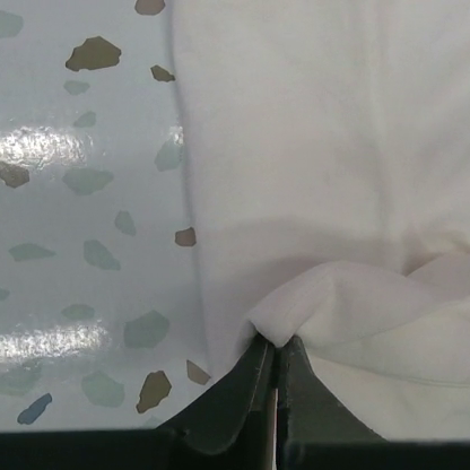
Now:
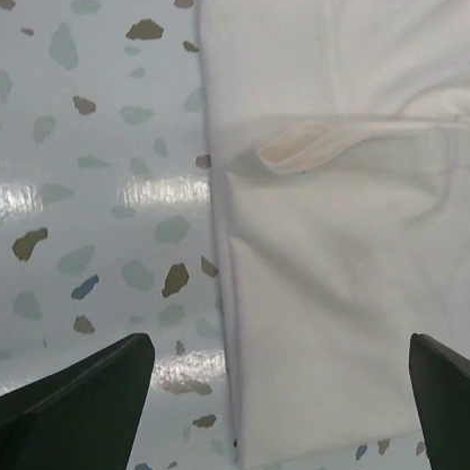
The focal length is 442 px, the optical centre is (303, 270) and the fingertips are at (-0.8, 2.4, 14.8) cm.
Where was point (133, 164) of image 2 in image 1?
[88, 249]
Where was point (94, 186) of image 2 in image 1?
[36, 283]
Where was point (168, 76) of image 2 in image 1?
[131, 120]
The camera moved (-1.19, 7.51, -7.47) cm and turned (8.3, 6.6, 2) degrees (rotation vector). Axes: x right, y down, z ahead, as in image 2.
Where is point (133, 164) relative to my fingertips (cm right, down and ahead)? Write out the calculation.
Match in image 1: (88, 249)
Lens distortion: small
Corrected for the turn = (88, 249) rotated by (-8.3, -6.6, -2) degrees = (20, 323)
Disparity in y = 323 − 164 = 159 px
Pixels from centre = 323 − 270 = 53 px
Depth = (focal length × move down − pixels from centre × move ahead) ÷ disparity = (442 × 7.51 − 53 × (-7.47)) ÷ 159 = (3319.42 − (-395.91)) ÷ 159 = 3715.33 ÷ 159 = 23.4 cm
Right of the camera = (x − centre x) × depth ÷ focal length = (133 − 303) × 23.4 ÷ 442 = -9.0 cm
Down from the camera = (y − centre y) × depth ÷ focal length = (164 − 270) × 23.4 ÷ 442 = -5.6 cm
From the fingertips = (right, down, depth) − fingertips = (-9.0, -5.6, 23.4) − (-0.8, 2.4, 14.8) = (-8.2, -8.0, 8.6) cm
Between the fingers? no
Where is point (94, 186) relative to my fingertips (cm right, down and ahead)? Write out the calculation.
Match in image 1: (36, 283)
Lens distortion: small
Corrected for the turn = (36, 283) rotated by (-8.3, -6.6, -2) degrees = (-43, 363)
Disparity in y = 363 − 186 = 177 px
Pixels from centre = 363 − 270 = 93 px
Depth = (focal length × move down − pixels from centre × move ahead) ÷ disparity = (442 × 7.51 − 93 × (-7.47)) ÷ 177 = (3319.42 − (-694.71)) ÷ 177 = 4014.13 ÷ 177 = 22.7 cm
Right of the camera = (x − centre x) × depth ÷ focal length = (94 − 303) × 22.7 ÷ 442 = -10.7 cm
Down from the camera = (y − centre y) × depth ÷ focal length = (186 − 270) × 22.7 ÷ 442 = -4.3 cm
From the fingertips = (right, down, depth) − fingertips = (-10.7, -4.3, 22.7) − (-0.8, 2.4, 14.8) = (-9.9, -6.7, 7.9) cm
Between the fingers? no
